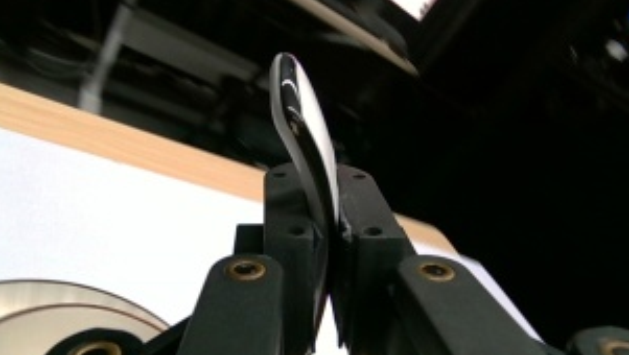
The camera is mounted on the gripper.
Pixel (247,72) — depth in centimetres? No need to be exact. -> 179 cm
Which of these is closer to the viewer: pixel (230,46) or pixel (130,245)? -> pixel (130,245)
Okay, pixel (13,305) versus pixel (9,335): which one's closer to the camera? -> pixel (9,335)
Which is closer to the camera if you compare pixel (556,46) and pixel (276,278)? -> pixel (276,278)
